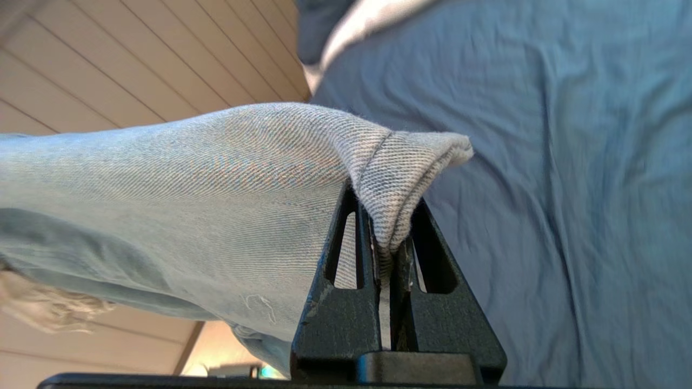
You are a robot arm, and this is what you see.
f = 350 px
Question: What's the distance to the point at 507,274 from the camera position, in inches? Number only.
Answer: 20.1

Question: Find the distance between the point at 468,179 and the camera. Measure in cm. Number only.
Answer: 60.2

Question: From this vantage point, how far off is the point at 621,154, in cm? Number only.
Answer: 50.9

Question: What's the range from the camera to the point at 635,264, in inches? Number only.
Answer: 17.3

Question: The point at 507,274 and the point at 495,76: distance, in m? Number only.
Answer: 0.388

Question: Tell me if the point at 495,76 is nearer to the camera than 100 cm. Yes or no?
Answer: yes

